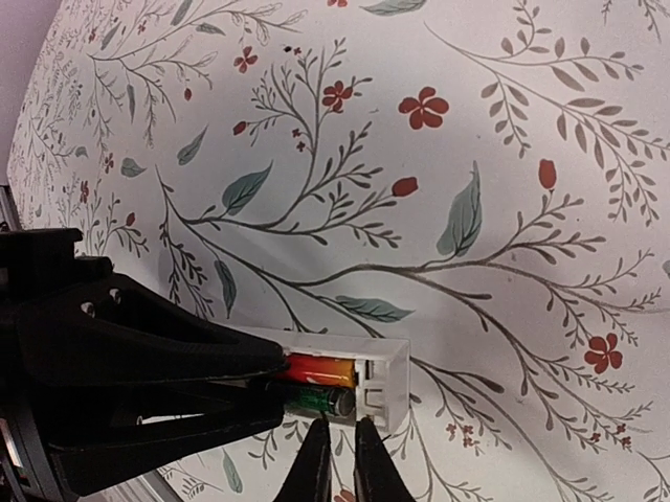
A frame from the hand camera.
Operator: How much approach distance remains between the fingertips and the dark green battery at <336, 402>? (in millimetres)
Robot: approximately 14 millimetres
